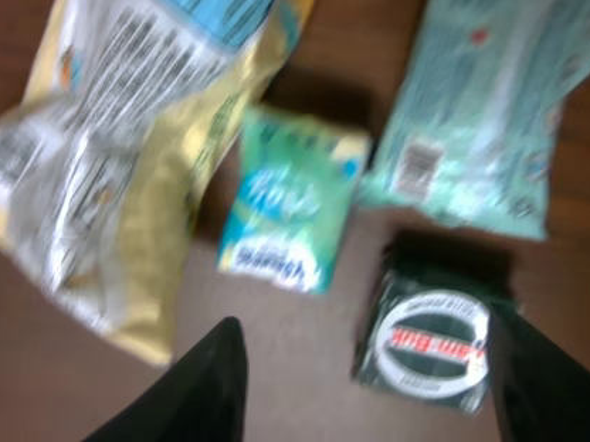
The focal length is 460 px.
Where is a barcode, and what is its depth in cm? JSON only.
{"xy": [420, 159], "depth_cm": 18.4}
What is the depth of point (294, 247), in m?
0.19
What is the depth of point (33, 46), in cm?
19.8
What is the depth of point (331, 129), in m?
0.18
